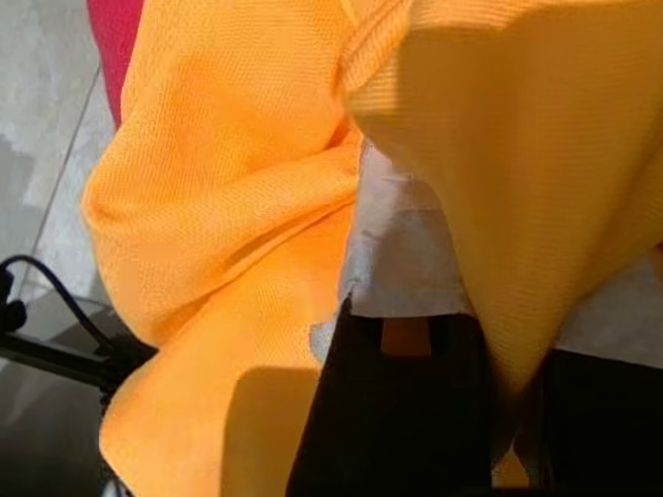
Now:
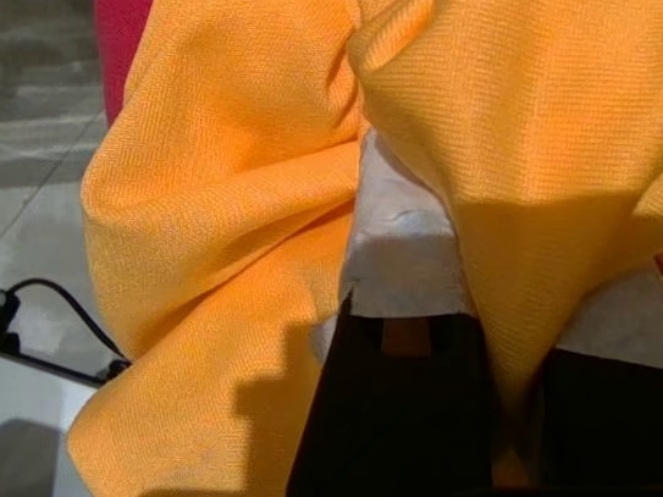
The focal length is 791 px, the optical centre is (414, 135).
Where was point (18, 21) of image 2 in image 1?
out of view
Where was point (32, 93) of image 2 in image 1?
out of view
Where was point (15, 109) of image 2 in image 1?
out of view
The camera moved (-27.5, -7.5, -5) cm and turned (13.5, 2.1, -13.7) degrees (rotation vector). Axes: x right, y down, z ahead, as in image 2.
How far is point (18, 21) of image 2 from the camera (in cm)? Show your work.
Same point in image 1: out of view, so can't triangulate
Depth by eye ≈ 99.6 cm
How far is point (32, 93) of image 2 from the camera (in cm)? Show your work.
Same point in image 1: out of view, so can't triangulate
Depth by eye ≈ 94.8 cm
